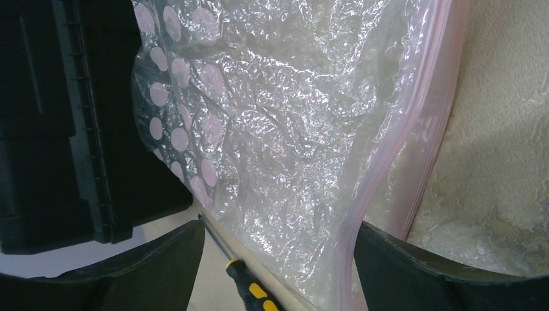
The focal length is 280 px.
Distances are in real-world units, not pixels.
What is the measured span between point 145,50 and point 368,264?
0.308m

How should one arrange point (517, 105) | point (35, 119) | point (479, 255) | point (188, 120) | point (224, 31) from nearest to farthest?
point (517, 105) → point (479, 255) → point (224, 31) → point (188, 120) → point (35, 119)

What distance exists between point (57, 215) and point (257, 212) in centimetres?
24.1

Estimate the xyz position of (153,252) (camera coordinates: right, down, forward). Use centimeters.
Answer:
(-4.2, 3.1, 9.3)

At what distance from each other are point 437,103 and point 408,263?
88mm

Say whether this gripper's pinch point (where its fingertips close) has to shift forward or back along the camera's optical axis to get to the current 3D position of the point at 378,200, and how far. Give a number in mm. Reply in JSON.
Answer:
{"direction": "forward", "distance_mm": 31}

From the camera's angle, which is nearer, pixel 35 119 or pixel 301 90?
pixel 301 90

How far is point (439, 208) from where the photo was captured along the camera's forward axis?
14.9cm

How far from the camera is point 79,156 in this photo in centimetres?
31.4

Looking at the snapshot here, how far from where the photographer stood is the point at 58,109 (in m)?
0.300

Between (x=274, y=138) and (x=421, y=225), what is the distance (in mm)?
110

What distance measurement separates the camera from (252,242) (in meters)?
0.238

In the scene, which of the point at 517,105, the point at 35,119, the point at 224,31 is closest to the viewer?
the point at 517,105

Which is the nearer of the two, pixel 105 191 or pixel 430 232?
pixel 430 232

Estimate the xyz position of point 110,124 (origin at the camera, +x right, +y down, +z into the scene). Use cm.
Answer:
(-19.4, -4.0, 32.0)

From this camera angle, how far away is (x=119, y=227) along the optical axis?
335 millimetres

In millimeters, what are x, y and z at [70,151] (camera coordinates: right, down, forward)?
(-235, -9, 312)

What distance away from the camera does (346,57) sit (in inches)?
6.30

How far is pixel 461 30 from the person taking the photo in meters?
0.126

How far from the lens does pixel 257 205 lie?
0.229m

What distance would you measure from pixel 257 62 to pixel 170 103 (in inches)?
5.56

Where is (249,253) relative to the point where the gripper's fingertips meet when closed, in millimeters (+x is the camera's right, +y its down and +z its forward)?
(-31, 68, 164)

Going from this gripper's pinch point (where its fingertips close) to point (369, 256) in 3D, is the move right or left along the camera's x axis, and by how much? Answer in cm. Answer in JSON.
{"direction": "right", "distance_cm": 3.9}

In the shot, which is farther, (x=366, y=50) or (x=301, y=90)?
(x=301, y=90)

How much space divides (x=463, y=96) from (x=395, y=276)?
0.095 metres

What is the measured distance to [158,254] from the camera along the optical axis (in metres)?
0.091

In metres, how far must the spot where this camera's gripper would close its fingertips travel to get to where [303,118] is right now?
0.077
